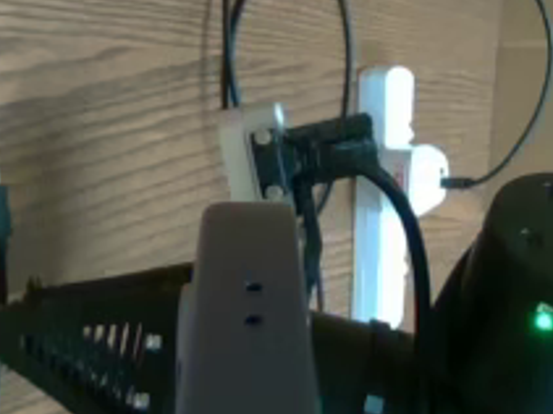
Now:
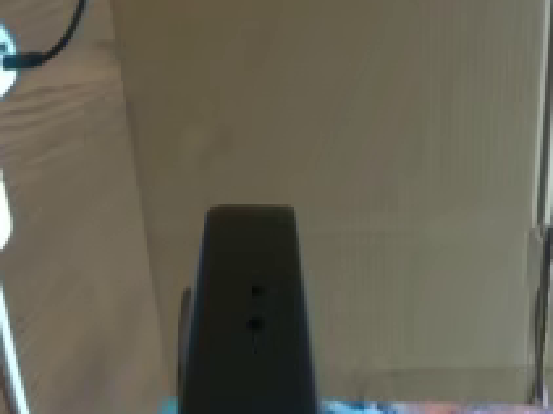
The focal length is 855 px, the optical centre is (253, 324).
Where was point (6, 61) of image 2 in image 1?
[442, 181]
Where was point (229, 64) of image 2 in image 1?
out of view
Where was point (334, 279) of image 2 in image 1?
out of view
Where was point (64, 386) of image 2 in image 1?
out of view
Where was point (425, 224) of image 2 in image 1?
out of view
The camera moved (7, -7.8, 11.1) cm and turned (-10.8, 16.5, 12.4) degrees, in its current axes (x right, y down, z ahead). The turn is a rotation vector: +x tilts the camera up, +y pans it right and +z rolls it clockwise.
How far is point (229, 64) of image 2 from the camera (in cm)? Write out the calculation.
In image 1: out of view, so can't triangulate
Estimated depth ~ 88.1 cm
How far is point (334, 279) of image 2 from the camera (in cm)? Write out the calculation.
In image 1: out of view, so can't triangulate
Estimated depth ~ 97.2 cm
